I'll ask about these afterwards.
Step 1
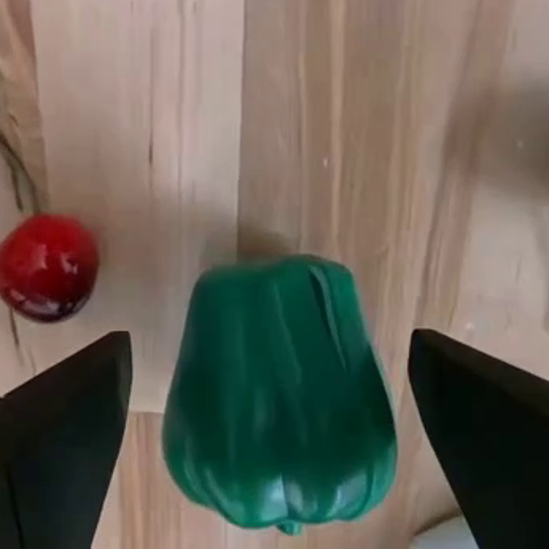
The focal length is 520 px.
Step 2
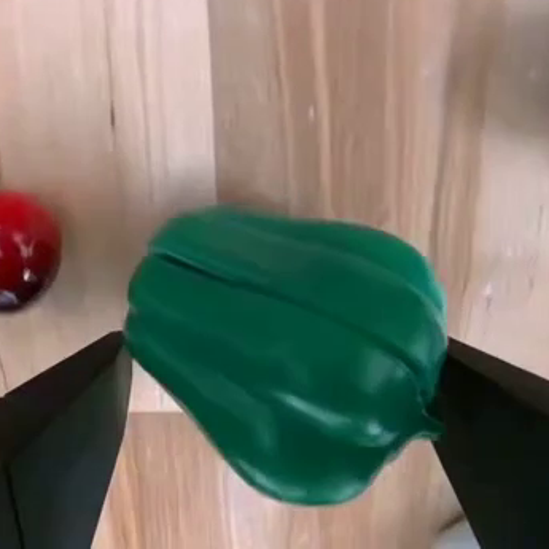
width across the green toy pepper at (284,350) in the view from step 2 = 2.1 inches
